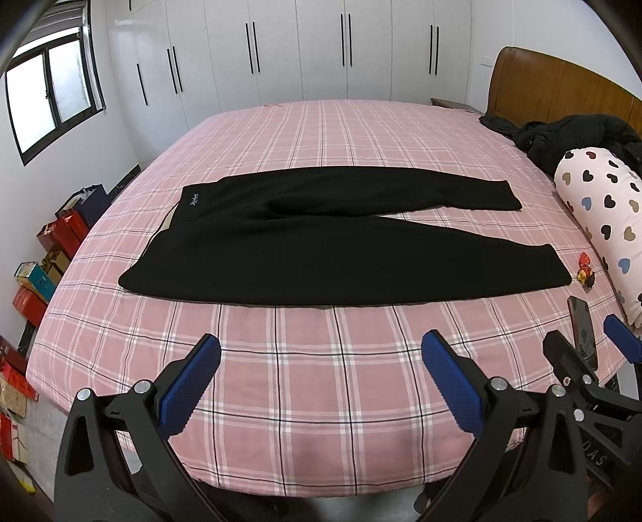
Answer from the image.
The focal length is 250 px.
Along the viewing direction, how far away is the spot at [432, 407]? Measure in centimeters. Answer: 23.3 centimeters.
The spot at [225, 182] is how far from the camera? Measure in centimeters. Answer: 58.2 centimeters.
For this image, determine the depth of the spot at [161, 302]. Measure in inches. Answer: 13.2 inches.
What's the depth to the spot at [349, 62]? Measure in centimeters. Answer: 166.0 centimeters.
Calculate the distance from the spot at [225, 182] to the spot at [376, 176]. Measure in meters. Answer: 0.377 meters.
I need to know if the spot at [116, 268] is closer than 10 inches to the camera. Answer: No.
